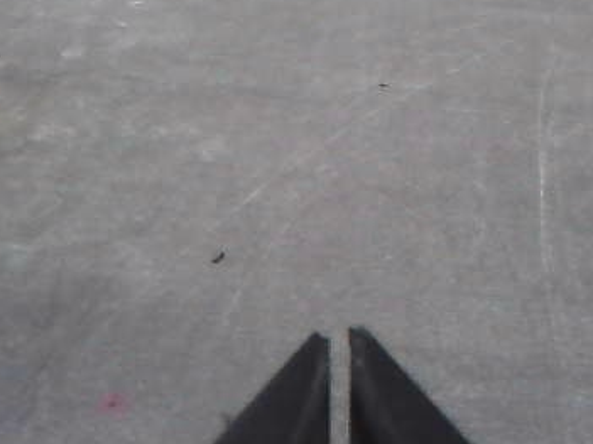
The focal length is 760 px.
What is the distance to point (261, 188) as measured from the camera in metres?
0.36

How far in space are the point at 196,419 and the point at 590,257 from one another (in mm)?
182

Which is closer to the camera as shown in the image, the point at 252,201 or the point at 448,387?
the point at 448,387

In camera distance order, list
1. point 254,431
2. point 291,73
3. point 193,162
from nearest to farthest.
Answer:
point 254,431
point 193,162
point 291,73

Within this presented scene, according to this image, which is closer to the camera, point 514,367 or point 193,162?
point 514,367

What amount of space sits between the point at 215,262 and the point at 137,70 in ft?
0.59

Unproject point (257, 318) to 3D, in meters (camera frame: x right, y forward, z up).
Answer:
(-0.014, 0.291, -0.036)

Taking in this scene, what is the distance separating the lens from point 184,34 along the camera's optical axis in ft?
1.61

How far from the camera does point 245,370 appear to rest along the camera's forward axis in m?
0.27

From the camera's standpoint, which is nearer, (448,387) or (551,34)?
(448,387)

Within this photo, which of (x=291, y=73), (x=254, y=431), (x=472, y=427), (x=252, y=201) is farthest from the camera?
(x=291, y=73)

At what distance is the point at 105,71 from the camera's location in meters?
0.45

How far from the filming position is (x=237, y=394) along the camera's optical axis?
26.3 centimetres

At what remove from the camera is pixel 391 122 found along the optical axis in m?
0.41

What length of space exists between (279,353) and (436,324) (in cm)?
6.2

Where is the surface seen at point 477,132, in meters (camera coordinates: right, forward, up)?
(0.098, 0.408, 0.049)

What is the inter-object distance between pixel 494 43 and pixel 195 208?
268 mm

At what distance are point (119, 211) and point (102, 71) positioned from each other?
138mm

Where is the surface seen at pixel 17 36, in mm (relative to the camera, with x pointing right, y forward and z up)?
(-172, 477, 115)

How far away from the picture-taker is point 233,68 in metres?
0.46

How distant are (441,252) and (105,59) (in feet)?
0.81

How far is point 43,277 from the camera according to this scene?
305mm

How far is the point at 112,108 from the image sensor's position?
0.41 meters
